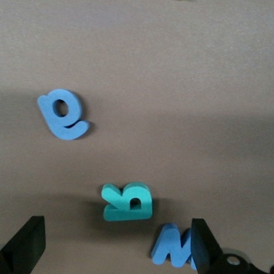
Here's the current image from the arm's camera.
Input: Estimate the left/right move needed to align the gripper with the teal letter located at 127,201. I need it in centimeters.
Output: About 0.6 cm to the right.
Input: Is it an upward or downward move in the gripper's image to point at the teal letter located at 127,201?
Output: Up.
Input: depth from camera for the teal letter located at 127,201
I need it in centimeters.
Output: Approximately 16.7 cm.
